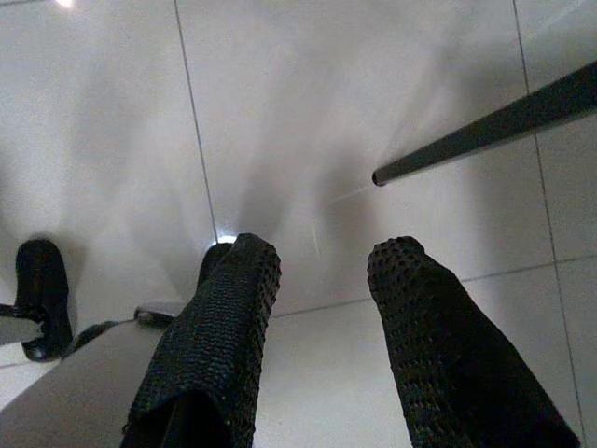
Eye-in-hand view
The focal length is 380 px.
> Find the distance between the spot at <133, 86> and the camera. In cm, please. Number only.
59.8
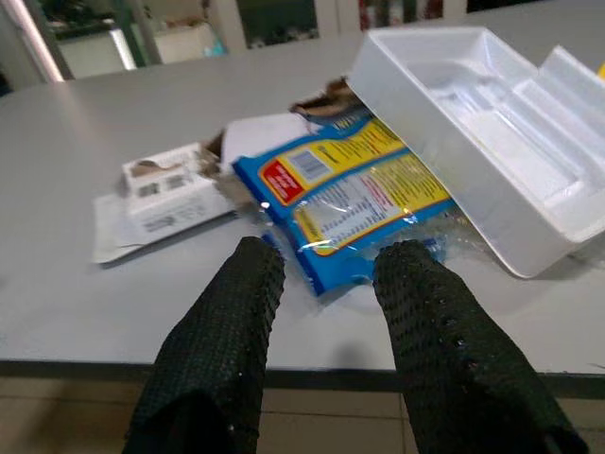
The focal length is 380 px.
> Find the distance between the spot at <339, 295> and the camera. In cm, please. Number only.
18.9
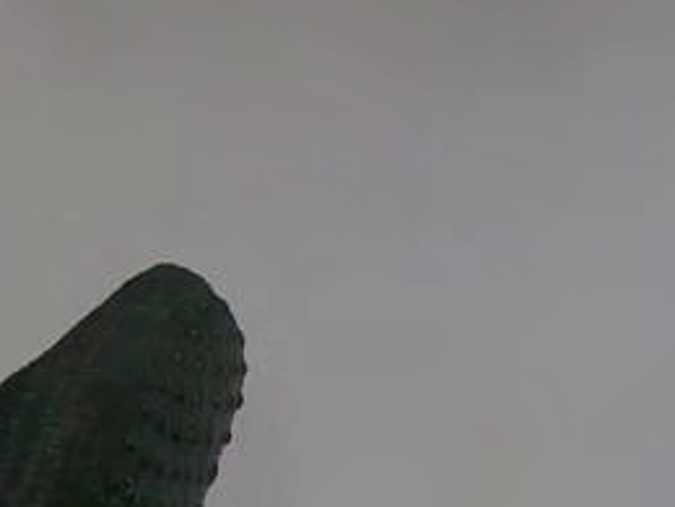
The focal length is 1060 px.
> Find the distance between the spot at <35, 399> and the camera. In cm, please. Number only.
7.8
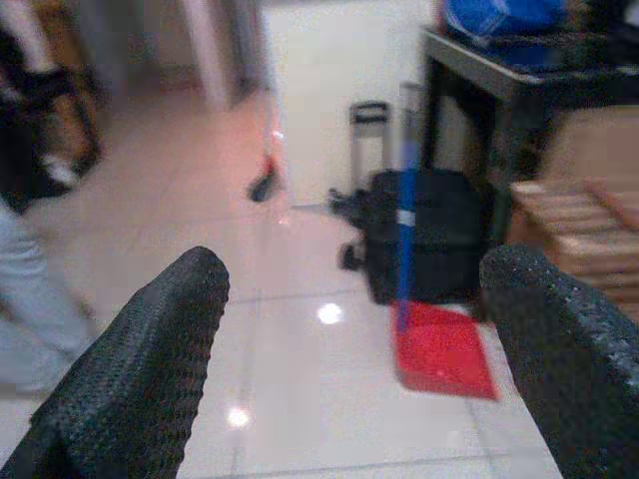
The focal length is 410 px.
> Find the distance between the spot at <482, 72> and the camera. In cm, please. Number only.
91.0
